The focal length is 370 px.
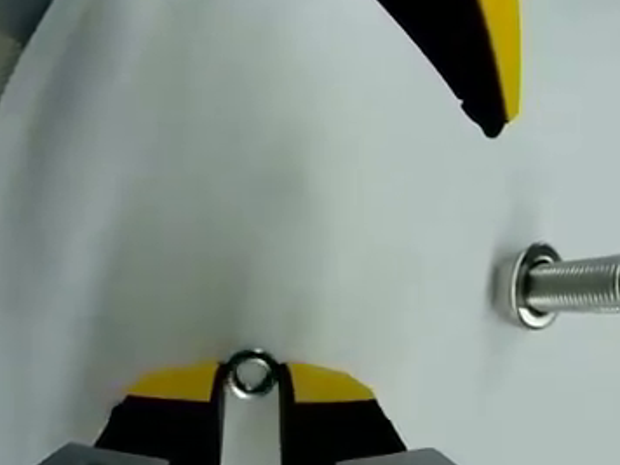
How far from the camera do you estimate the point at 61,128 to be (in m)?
0.120

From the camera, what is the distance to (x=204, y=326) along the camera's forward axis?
4.84 inches

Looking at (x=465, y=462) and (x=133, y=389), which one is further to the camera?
(x=465, y=462)

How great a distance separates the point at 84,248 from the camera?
0.117m

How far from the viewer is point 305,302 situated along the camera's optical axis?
0.429 feet

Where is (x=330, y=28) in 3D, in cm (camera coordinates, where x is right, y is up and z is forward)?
(1.2, 8.9, 14.7)

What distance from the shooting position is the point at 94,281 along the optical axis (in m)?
0.117

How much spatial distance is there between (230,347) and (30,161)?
0.109 metres

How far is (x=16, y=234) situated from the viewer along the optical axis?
0.366 feet

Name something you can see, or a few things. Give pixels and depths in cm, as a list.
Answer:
- washer (255, 377): 12.4 cm

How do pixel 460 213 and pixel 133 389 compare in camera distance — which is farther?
pixel 460 213

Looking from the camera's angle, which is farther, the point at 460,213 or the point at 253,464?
the point at 460,213

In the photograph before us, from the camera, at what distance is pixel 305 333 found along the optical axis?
0.424 feet

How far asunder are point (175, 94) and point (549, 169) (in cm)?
18.3

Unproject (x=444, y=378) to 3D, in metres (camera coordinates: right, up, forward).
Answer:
(0.058, -0.060, 0.138)

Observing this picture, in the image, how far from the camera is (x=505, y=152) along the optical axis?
156 millimetres

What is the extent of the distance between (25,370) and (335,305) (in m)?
0.124

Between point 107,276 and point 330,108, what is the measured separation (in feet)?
0.350
